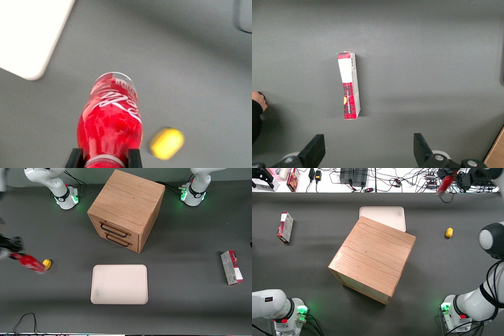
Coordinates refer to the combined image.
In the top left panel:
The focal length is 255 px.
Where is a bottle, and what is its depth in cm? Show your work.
Position in the image: (110, 119)
Endpoints: (80, 147), (138, 147)
Apparent span = 138 - 80 = 58 px
True span ≈ 3.4 cm
Depth = focal length * true span / apparent span = 255 * 3.4 / 58 = 14.9 cm
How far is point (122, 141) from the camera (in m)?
0.143
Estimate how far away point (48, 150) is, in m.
0.639
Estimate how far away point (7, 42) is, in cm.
60.9
